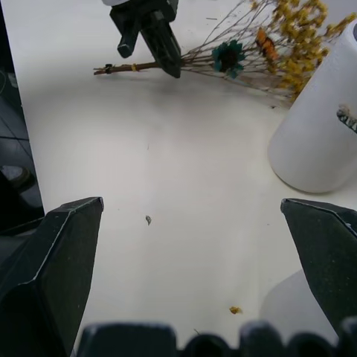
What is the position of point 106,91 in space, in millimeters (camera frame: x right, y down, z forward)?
(-88, -106, 353)

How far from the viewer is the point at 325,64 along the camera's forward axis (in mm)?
219

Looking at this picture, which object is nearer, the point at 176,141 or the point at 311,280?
the point at 311,280

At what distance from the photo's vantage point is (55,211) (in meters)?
0.076

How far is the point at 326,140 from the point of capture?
0.235 meters

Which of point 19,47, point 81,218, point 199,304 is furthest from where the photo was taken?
point 19,47

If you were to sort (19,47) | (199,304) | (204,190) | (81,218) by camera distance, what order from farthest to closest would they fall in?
(19,47), (204,190), (199,304), (81,218)

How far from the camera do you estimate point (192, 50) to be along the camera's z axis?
1.304ft

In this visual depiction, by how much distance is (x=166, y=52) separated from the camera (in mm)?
314

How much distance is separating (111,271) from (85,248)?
173 millimetres

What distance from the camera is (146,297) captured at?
0.769 feet

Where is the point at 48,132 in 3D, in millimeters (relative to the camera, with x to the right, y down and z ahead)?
(-140, -50, 314)

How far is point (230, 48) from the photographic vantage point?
0.326m

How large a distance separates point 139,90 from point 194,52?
3.89 inches

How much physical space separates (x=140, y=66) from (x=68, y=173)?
0.527 feet

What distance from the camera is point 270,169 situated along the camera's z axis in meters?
0.310

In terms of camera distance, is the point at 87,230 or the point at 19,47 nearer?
the point at 87,230

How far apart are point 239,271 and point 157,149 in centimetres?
14.7

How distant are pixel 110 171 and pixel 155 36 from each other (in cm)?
14.5

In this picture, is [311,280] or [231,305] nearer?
[311,280]

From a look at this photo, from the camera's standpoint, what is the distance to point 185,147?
1.044 feet

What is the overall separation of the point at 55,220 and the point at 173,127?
27.0 centimetres

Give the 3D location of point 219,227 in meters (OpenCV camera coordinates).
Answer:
(0.038, 0.045, 0.272)
